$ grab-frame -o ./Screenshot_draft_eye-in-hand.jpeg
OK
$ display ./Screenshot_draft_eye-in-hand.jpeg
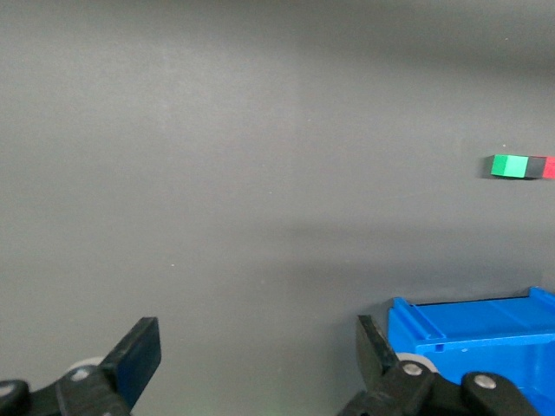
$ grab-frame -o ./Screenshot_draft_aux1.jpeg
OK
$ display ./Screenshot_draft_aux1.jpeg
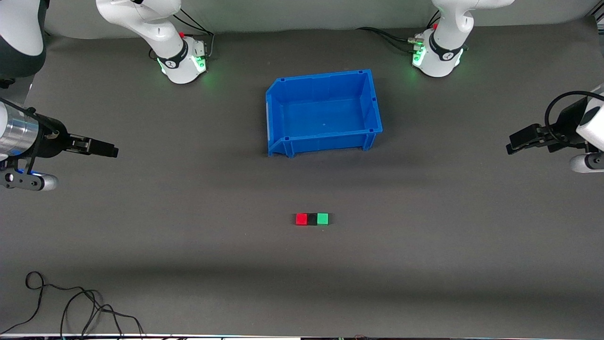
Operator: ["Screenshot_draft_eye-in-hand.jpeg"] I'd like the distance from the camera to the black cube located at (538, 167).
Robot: 22.8 inches
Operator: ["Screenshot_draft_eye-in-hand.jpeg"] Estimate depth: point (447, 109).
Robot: 22.3 inches
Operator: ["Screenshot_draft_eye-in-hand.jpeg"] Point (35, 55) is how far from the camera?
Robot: 19.9 inches
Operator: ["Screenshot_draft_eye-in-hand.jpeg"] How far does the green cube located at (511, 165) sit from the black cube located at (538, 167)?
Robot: 2.2 inches
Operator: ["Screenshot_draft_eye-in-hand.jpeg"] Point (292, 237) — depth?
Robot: 23.2 inches
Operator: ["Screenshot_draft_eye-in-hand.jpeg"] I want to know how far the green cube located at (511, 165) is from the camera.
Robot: 22.4 inches
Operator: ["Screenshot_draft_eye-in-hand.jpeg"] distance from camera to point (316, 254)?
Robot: 23.6 inches
